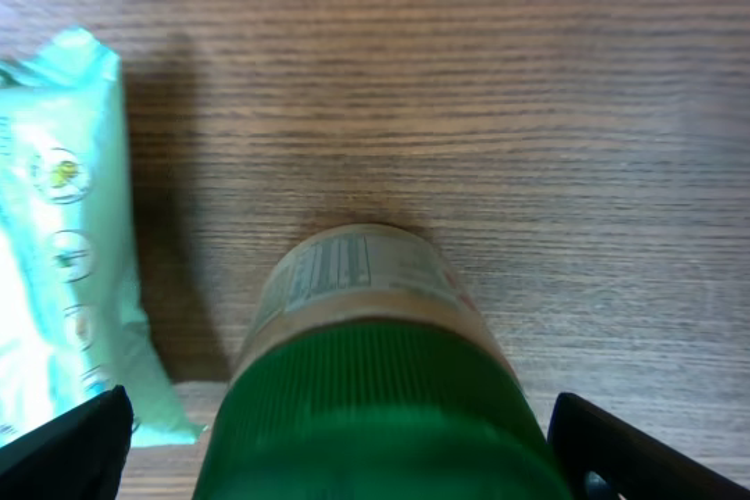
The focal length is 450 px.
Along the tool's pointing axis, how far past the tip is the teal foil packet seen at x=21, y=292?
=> Around 3.0 centimetres
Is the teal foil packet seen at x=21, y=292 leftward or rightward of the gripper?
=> Left
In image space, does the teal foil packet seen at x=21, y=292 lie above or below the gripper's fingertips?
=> Above
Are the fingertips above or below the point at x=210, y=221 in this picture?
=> Below
